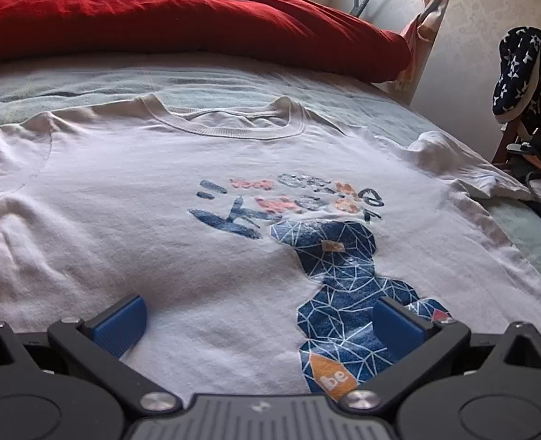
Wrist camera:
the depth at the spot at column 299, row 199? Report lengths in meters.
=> Depth: 0.232 m.
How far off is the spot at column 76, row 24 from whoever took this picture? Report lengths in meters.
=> That's 0.415 m.
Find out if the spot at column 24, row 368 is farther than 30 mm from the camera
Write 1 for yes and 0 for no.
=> 1
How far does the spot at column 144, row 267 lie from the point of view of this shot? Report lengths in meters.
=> The spot at column 144, row 267 sits about 0.153 m away.
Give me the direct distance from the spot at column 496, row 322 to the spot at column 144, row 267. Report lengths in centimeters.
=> It comes to 21.3 cm.
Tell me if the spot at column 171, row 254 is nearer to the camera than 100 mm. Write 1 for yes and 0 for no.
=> 0
